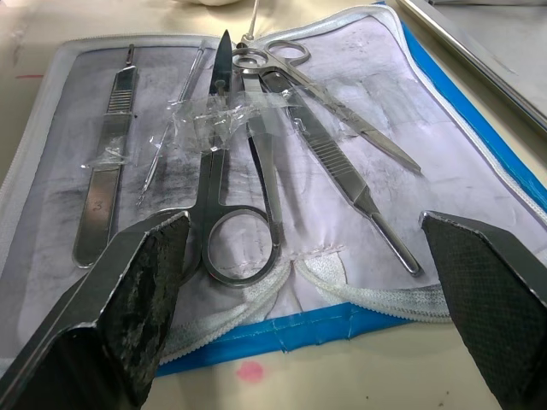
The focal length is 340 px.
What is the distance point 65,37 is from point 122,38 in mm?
37

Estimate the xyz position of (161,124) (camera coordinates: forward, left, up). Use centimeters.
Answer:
(13.5, 4.5, 3.0)

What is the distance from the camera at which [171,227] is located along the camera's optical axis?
3.25 inches

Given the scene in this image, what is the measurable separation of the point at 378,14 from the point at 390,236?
0.154m

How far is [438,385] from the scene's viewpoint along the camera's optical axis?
0.079 meters

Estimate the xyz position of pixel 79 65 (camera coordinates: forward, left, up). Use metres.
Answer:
(0.167, 0.096, 0.066)

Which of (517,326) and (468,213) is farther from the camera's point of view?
(468,213)

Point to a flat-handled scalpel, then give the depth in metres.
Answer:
[103, 188], 0.113 metres

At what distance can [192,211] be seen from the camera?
0.107 m

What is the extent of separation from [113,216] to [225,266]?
0.133 feet

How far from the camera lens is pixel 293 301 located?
0.298 feet

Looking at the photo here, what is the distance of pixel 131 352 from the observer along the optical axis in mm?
62

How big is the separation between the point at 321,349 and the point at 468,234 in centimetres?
4.5

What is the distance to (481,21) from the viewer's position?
209 millimetres

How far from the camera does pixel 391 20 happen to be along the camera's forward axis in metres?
0.189

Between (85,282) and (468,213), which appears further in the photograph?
(468,213)

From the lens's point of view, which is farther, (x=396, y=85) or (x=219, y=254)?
(x=396, y=85)

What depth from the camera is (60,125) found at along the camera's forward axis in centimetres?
13.5
